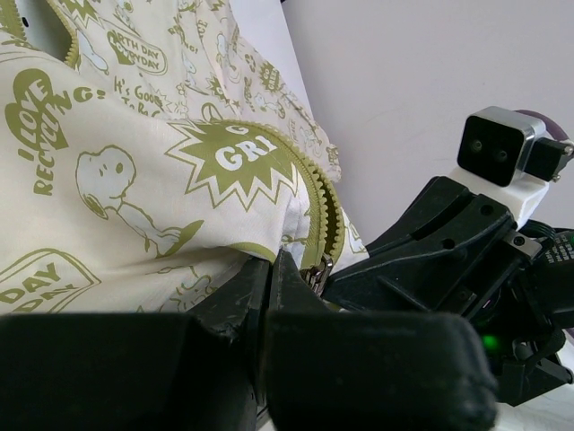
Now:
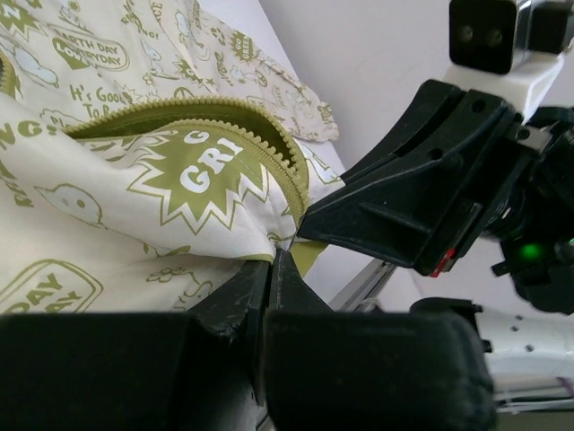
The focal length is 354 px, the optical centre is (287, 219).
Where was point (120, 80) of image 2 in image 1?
[155, 84]
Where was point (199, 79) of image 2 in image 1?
[227, 99]
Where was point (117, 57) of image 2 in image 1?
[157, 62]
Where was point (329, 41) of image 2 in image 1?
[348, 90]
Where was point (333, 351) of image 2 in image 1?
on the gripper
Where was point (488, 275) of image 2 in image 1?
hidden
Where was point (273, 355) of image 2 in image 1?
on the gripper
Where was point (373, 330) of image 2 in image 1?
on the gripper
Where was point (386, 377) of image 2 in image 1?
on the gripper
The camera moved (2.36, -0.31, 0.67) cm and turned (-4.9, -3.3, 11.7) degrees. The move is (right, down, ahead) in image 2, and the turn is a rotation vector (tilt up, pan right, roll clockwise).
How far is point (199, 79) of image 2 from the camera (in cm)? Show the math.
Same point in image 1: (227, 99)
Lens distortion: small
With the camera's turn undone = (227, 99) rotated by (4.9, 3.3, -11.7) degrees = (219, 79)
Shift in x = 219 − 199 = 20 px
Pixels from centre = 219 − 287 = -68 px
Depth = (focal length × move right − pixels from centre × move ahead) ÷ shift = (354 × 2.36 − (-68) × 0.67) ÷ 20 = (835.44 − (-45.56)) ÷ 20 = 881 ÷ 20 = 44.0 cm
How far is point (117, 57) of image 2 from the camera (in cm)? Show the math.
Same point in image 1: (157, 62)
Lens distortion: small
With the camera's turn undone = (157, 62) rotated by (4.9, 3.3, -11.7) degrees = (143, 57)
Shift in x = 143 − 117 = 26 px
Pixels from centre = 143 − 287 = -144 px
Depth = (focal length × move right − pixels from centre × move ahead) ÷ shift = (354 × 2.36 − (-144) × 0.67) ÷ 26 = (835.44 − (-96.48)) ÷ 26 = 931.92 ÷ 26 = 35.8 cm
